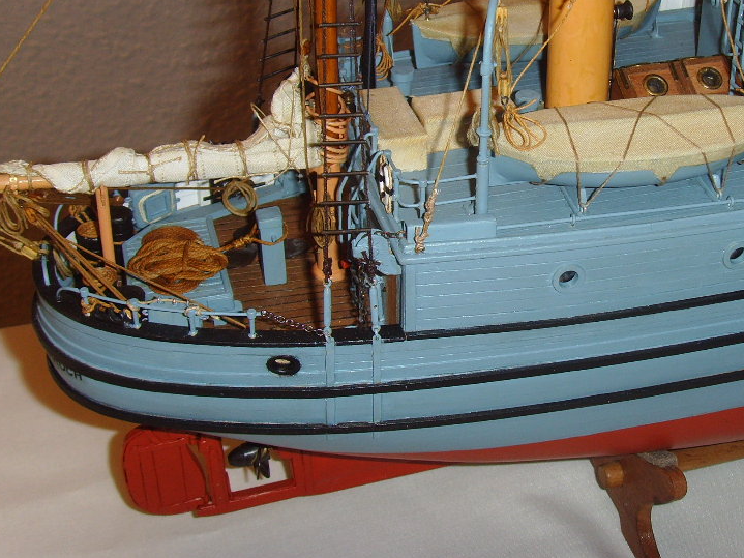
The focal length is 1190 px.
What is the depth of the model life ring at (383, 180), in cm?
45.3
